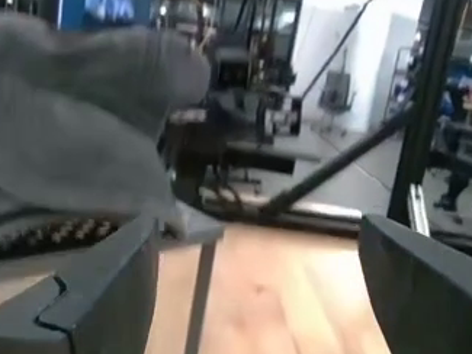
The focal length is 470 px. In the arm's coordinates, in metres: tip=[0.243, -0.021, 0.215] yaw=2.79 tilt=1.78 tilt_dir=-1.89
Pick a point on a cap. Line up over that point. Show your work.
Cap: at (38, 122)
Where the gripper would land: below the image
Error right in the image ≈ -0.108 m
Error up in the image ≈ 0.153 m
Image right, in the arm's axes = (cos(yaw), sin(yaw)) = (cos(2.79), sin(2.79)) = (-0.939, 0.344)
Image up, in the arm's axes = (-sin(yaw), cos(yaw)) = (-0.344, -0.939)
Move = error right × image right + error up × image up = -0.108 × (-0.939, 0.344) + 0.153 × (-0.344, -0.939) = (0.049, -0.181) m
New position = tip + move = (0.243, -0.021) + (0.049, -0.181) = (0.292, -0.202) m
Length of the move = √(0.049² + (-0.181)²) = 0.188 m
Lined up to begin with (within 0.02 m)? 0.188 ≥ 0.02, so no
